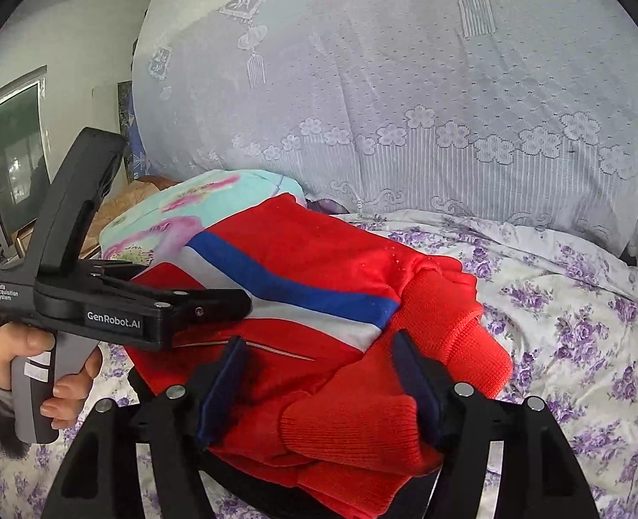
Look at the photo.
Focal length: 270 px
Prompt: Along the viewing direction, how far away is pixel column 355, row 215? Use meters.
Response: 0.475 m

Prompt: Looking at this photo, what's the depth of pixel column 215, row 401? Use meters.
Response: 0.071 m

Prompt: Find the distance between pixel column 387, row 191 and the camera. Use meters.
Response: 0.429 m

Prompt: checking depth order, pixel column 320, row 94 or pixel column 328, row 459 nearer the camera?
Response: pixel column 328, row 459

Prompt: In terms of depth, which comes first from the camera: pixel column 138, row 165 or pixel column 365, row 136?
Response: pixel column 365, row 136

